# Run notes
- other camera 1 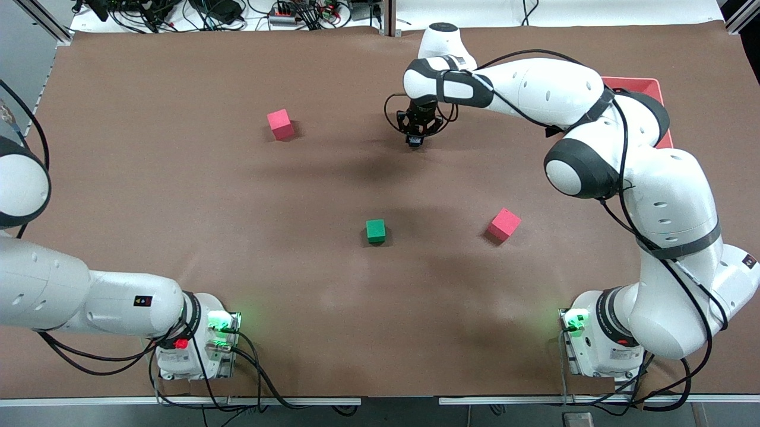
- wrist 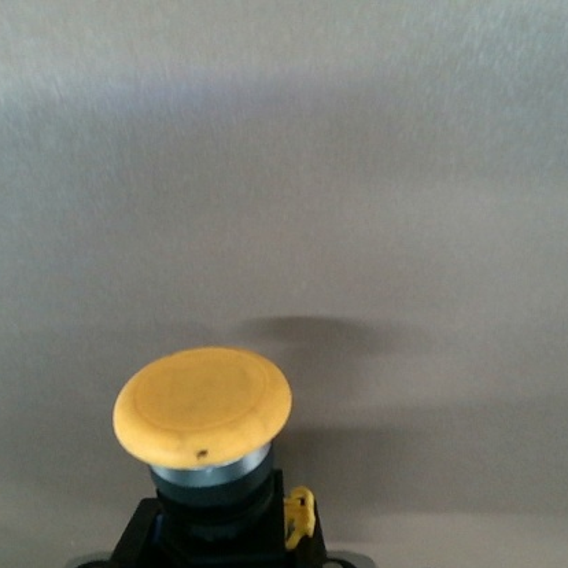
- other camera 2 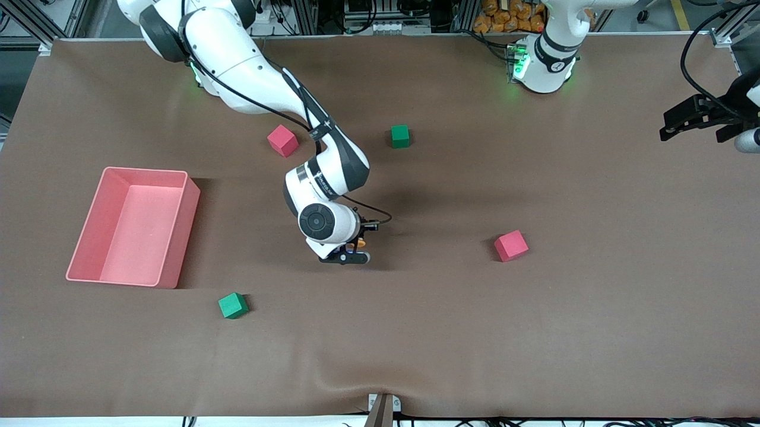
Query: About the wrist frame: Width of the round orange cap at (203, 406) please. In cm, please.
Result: That'd be about 4.0 centimetres.
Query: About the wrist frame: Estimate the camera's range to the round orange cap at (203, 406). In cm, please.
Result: 11.6 centimetres or so.
